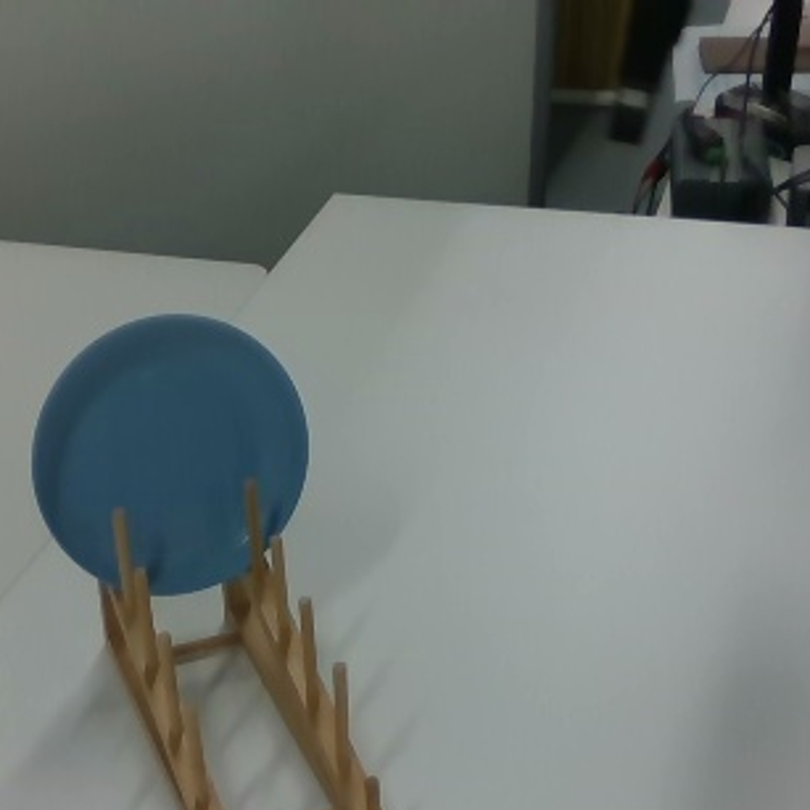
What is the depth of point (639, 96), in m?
0.970
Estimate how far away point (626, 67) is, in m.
0.945
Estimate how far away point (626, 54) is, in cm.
94.1
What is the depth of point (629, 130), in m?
0.985
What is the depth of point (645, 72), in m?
0.945
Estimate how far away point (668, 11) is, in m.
0.923
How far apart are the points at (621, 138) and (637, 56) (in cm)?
9.5
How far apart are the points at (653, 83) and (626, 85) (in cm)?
2.5
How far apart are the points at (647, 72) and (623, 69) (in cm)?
1.4
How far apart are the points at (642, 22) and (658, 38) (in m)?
0.013
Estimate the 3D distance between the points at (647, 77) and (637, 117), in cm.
3.6
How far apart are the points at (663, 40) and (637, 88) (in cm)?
3.9
